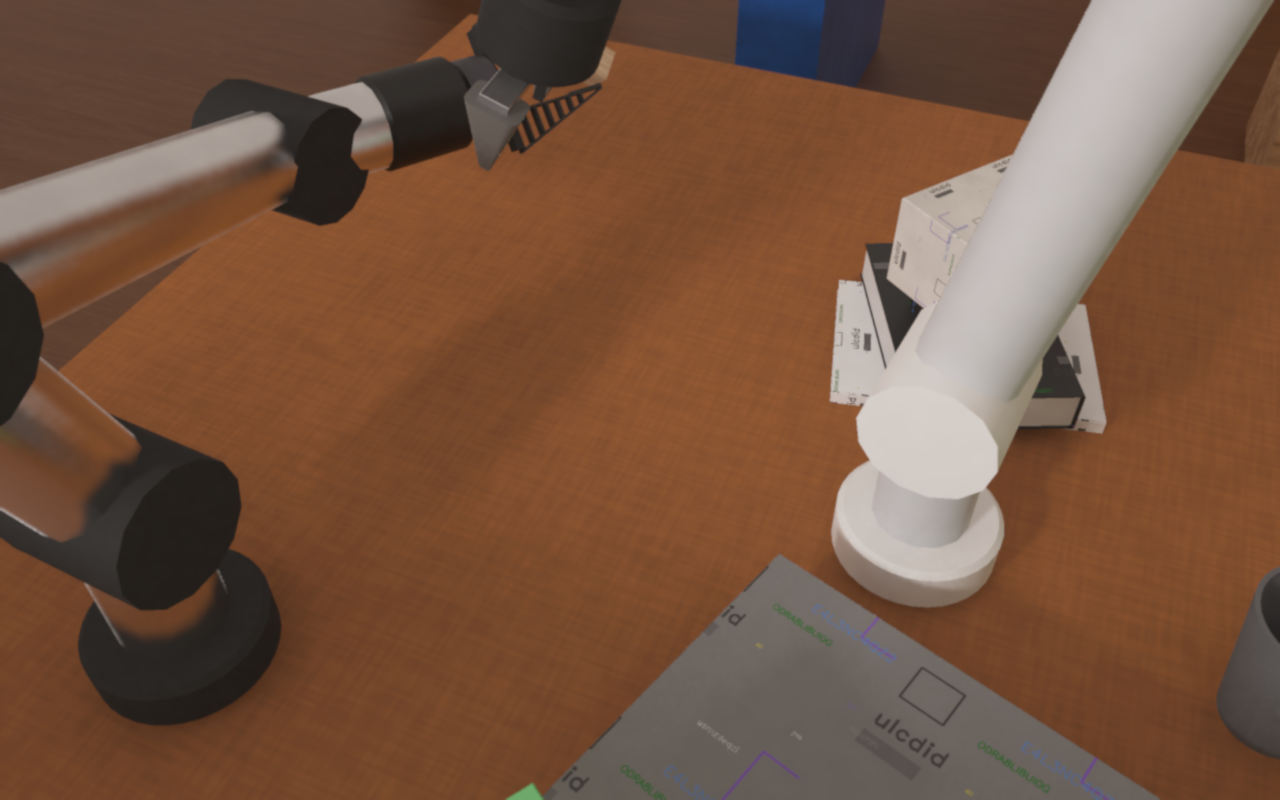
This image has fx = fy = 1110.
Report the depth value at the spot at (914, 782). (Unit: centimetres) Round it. 55 centimeters
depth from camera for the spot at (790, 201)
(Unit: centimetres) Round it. 102 centimeters
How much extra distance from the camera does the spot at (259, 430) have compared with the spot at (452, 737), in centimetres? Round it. 18 centimeters
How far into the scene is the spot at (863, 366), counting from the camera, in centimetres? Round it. 84 centimeters
